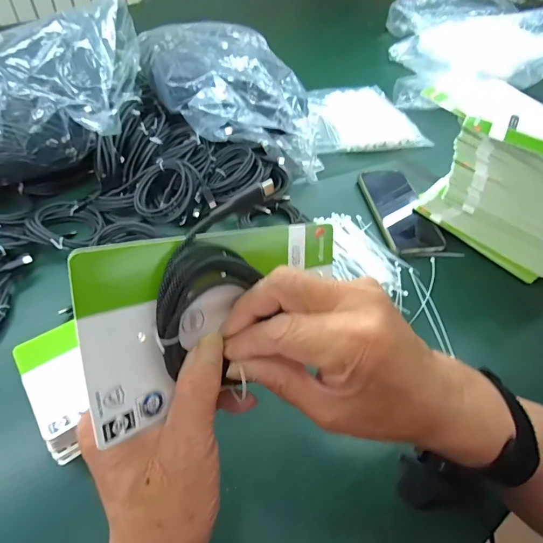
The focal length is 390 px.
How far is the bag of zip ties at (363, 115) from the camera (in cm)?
70.8
